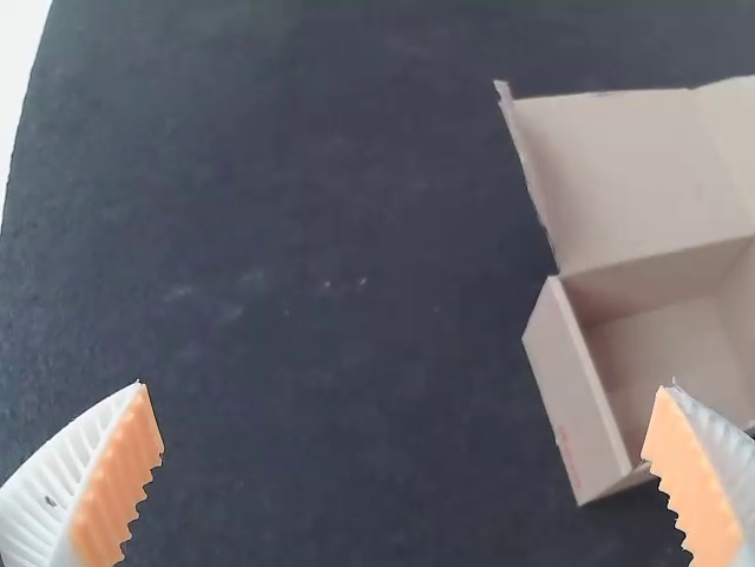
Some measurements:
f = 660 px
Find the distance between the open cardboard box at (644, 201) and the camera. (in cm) ~39.0 cm
